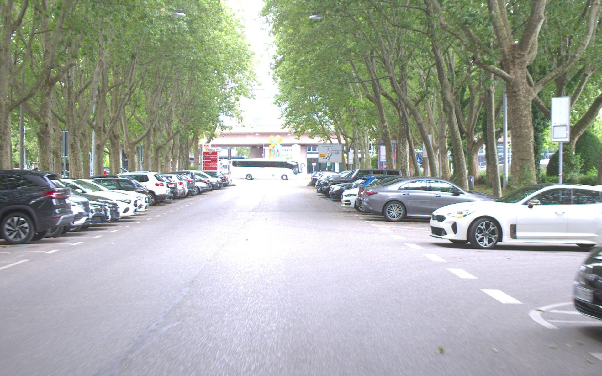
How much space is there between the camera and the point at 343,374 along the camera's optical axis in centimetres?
811

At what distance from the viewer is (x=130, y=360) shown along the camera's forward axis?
8.71 meters

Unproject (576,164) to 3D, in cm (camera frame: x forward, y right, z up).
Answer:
(5518, 1427, 99)

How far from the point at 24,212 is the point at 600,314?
1642 cm

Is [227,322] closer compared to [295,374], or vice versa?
[295,374]

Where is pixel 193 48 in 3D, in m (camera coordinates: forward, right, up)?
(65.42, -6.44, 8.23)

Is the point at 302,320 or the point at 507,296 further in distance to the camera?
the point at 507,296

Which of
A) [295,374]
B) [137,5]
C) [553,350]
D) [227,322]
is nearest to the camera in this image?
[295,374]

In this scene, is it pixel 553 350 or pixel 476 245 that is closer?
pixel 553 350

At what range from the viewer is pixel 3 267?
1764 cm

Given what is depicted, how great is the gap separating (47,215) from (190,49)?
42.1 m

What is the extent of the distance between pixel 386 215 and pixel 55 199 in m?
12.9

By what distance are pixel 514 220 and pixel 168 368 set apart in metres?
14.7

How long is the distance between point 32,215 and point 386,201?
13.1m

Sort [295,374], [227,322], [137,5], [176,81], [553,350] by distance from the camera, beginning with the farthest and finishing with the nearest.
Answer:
1. [176,81]
2. [137,5]
3. [227,322]
4. [553,350]
5. [295,374]

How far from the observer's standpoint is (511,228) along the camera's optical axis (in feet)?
71.7

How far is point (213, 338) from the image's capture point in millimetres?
9709

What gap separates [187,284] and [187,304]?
2.12 m

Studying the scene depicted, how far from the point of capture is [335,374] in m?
8.09

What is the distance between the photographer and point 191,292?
13.4 m

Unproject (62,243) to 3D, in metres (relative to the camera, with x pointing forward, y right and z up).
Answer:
(23.80, -5.23, -1.32)

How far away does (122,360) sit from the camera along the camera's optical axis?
8661 mm

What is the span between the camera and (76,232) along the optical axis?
2781 centimetres
